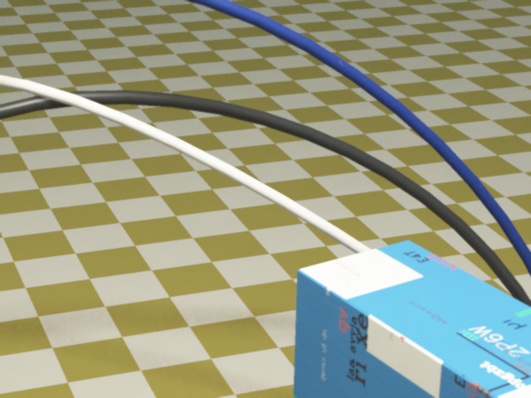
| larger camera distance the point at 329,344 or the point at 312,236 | the point at 312,236 |
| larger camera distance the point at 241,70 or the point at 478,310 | the point at 241,70 |
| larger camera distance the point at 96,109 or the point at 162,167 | the point at 162,167 |
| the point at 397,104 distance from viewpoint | 66.6 cm |
